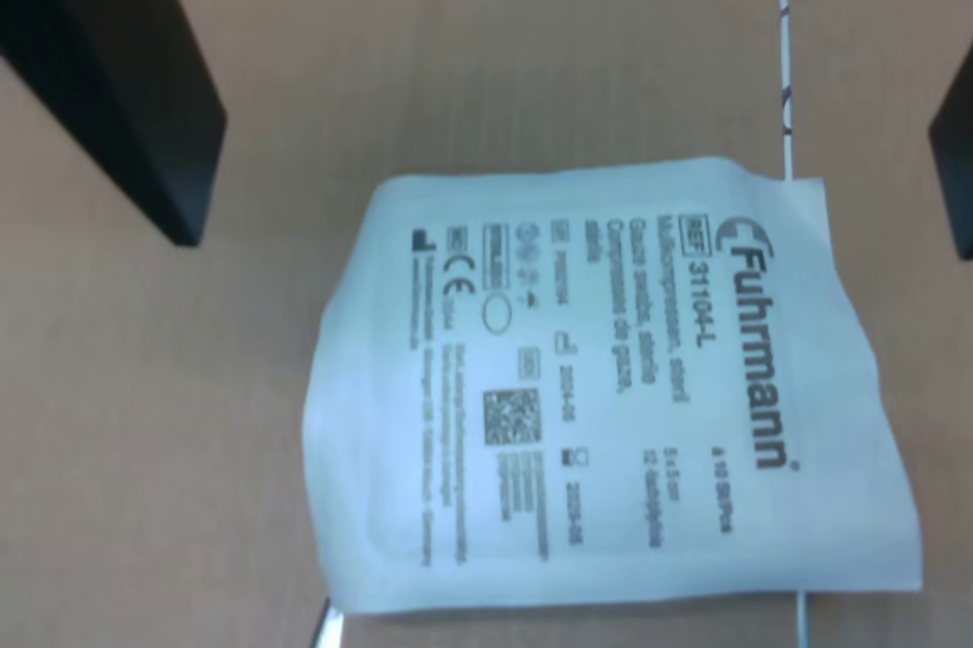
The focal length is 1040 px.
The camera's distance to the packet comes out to 16 centimeters.
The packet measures 9 centimeters across.
